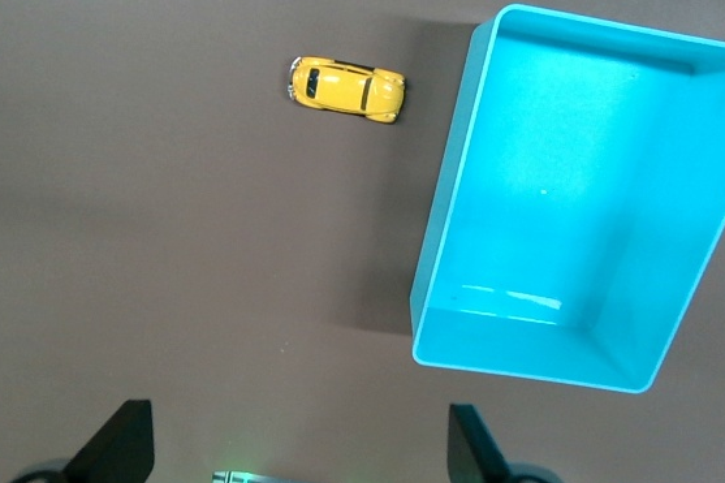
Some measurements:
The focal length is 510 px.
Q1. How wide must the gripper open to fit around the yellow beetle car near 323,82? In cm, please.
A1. Around 4.5 cm, I'd say.

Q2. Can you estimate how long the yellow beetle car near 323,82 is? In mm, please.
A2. 109 mm.

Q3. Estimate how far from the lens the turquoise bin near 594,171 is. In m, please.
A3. About 0.518 m.

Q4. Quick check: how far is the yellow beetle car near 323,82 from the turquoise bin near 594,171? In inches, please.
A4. approx 11.6 in

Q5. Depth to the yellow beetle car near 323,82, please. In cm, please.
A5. Depth: 45.7 cm.

